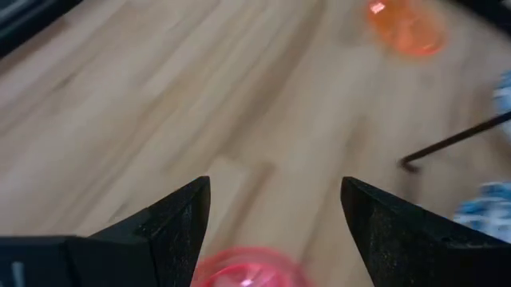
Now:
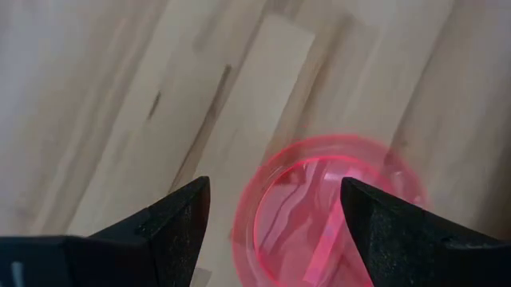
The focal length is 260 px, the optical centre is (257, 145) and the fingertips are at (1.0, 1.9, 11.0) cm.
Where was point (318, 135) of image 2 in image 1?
[246, 245]
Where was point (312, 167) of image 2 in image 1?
[240, 270]
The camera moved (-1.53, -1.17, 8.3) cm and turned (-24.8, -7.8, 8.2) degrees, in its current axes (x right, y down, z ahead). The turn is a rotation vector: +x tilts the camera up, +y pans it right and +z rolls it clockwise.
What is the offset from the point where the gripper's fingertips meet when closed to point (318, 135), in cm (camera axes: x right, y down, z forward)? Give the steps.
Match in image 1: (246, 245)
Lens distortion: small
With the camera's turn undone = (246, 245) rotated by (24.8, 7.8, -8.2) degrees = (287, 126)
Shift in x = 287 - 318 = -31 px
Pixels from centre = 287 - 257 = 30 px
Depth = (focal length * move right - pixels from centre * move ahead) / shift = (260 * (-1.53) - 30 * 8.3) / (-31) = (-397.8 - 249) / (-31) = -646.8 / (-31) = 20.9 cm
Right of the camera = (x - centre x) * depth / focal length = (318 - 257) * 20.9 / 260 = 4.9 cm
Down from the camera = (y - centre y) * depth / focal length = (135 - 145) * 20.9 / 260 = -0.8 cm
Offset = (right, down, depth) - fingertips = (4.9, -0.8, 20.9) - (1.0, 1.9, 11.0) = (3.9, -2.7, 9.9) cm
Between the fingers? no
